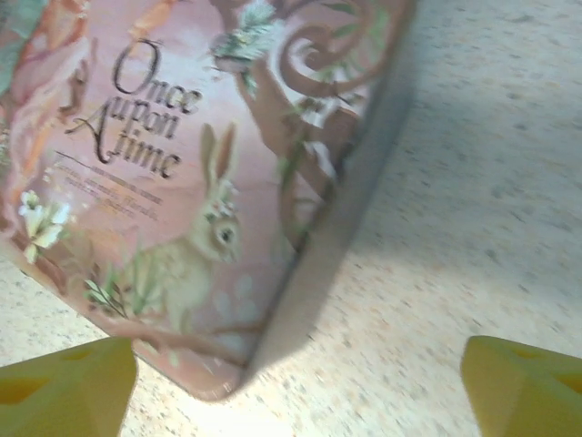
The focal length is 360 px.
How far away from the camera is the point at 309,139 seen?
127 mm

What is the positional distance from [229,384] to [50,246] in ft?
0.36

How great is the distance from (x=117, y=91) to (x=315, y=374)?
17.6 centimetres

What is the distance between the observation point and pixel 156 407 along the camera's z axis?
8.89 inches

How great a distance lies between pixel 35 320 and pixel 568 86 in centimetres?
38.1

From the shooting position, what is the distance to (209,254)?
13.3 cm

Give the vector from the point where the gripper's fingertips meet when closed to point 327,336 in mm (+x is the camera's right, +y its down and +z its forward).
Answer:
(18, 29, 105)

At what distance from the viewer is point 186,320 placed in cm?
13.2

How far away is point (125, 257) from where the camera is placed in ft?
0.48

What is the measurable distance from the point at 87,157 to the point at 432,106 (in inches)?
7.12

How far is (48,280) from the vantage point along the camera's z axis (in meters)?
0.16

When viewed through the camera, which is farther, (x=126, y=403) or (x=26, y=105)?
(x=26, y=105)

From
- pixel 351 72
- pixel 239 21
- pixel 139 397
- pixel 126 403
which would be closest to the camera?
pixel 126 403

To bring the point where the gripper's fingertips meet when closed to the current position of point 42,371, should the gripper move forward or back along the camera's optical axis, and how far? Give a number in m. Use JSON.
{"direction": "back", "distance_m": 0.021}

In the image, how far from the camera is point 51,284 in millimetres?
158

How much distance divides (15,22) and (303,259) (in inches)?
8.46

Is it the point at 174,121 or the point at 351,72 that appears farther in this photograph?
the point at 174,121

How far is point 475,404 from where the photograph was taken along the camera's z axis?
8.9 cm

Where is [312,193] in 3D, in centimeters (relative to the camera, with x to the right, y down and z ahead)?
(0.7, -1.0, 12.3)

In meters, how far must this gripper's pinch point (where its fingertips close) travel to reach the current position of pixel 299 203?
0.05

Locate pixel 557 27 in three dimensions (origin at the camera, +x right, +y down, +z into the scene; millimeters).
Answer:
(138, -101, 184)

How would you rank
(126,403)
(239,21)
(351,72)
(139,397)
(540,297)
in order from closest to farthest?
(126,403)
(351,72)
(239,21)
(540,297)
(139,397)

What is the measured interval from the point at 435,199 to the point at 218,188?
0.12 meters

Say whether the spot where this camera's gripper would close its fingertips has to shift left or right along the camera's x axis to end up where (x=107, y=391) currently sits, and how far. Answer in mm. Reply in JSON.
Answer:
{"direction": "left", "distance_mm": 45}

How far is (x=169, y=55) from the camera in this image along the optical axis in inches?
6.19

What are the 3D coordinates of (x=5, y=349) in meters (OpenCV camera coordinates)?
(-0.229, 0.101, 0.280)

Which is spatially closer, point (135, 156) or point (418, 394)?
point (135, 156)
